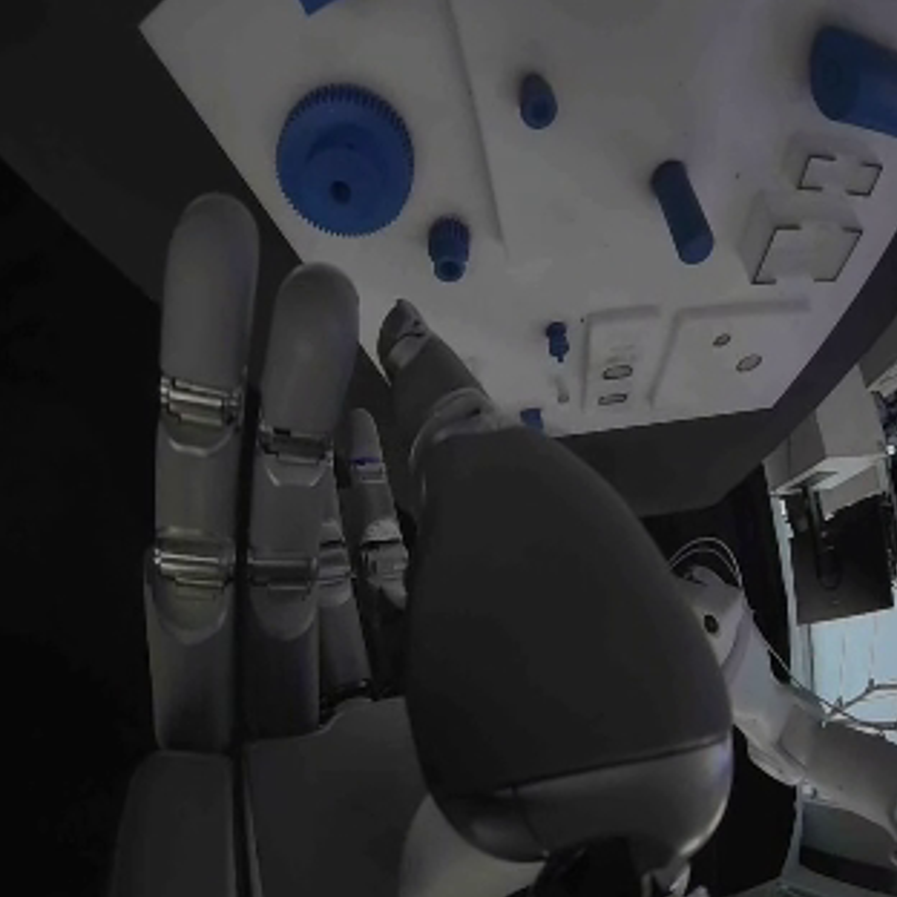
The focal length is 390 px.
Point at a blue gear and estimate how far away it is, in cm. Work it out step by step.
Location: (346, 159)
Edge pixels: (345, 84), (345, 234)
Size in pixels = 234 - 84 = 150 px
Actual size ≈ 5.5 cm
Distance from the camera = focal length × actual size / size in pixels = 390 × 5.5 / 150 = 14.3 cm
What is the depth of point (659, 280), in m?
0.206
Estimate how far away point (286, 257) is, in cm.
20.4
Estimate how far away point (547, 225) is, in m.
0.168
